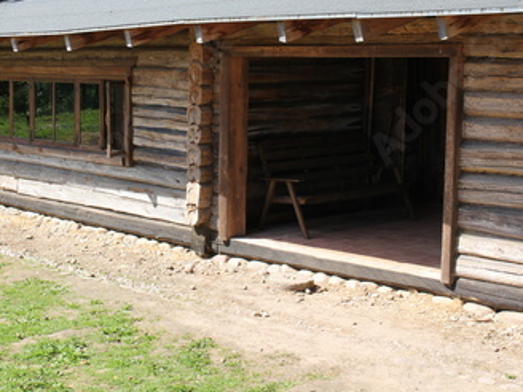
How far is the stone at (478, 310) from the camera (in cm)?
687.5
